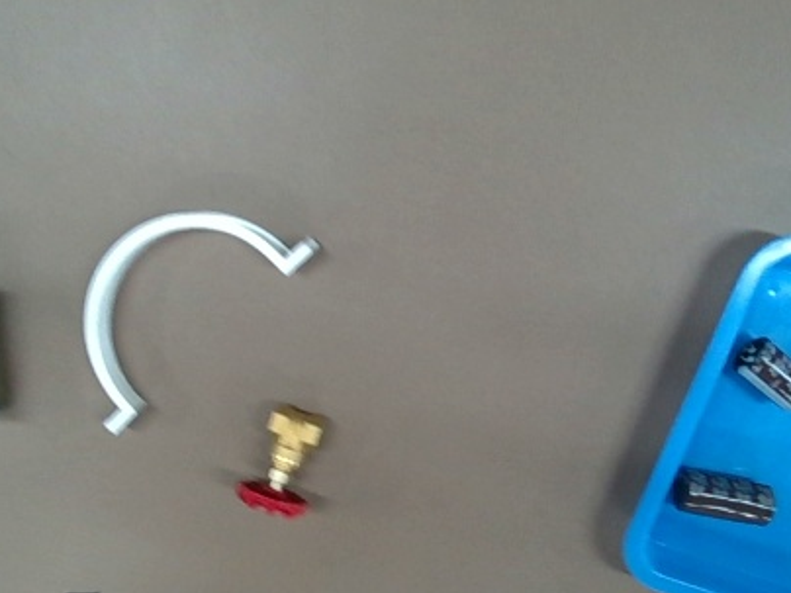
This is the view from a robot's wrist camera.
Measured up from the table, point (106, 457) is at 0.0 centimeters.
